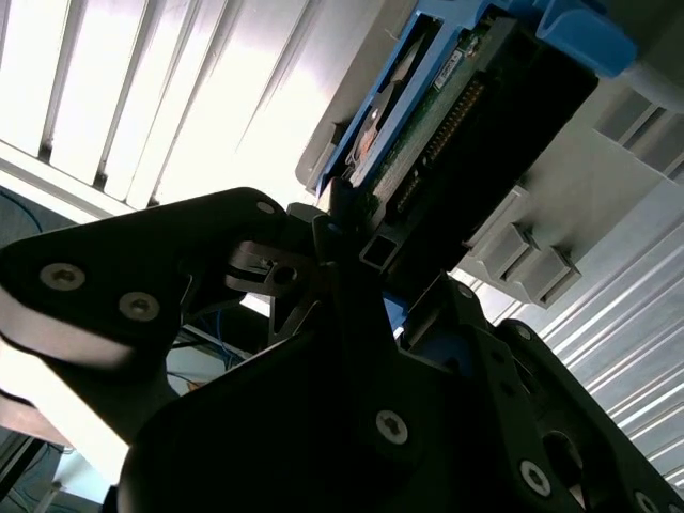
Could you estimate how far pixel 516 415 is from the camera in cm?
7.7

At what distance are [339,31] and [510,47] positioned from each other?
0.571 ft

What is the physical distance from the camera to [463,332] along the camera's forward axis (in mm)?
101

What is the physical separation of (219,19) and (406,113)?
0.561 ft

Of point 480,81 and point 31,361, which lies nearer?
point 31,361

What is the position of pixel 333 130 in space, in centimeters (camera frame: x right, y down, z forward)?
(-0.5, -7.7, 26.3)

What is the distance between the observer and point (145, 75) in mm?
264

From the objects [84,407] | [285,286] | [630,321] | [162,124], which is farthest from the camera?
[630,321]

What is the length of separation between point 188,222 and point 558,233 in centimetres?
27.1

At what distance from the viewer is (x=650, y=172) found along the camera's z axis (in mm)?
268

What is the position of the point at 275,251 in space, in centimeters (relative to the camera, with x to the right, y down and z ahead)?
(-1.7, -0.1, 11.1)

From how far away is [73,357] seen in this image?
0.07m

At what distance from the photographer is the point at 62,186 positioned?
306 mm

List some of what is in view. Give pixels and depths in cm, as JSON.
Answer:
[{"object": "disk", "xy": [449, 119], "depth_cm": 10.6}]

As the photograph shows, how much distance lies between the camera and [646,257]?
1.000 feet

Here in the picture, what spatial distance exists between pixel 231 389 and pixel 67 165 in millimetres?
303

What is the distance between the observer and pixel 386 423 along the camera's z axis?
0.07 m

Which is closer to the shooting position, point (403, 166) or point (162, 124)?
point (403, 166)
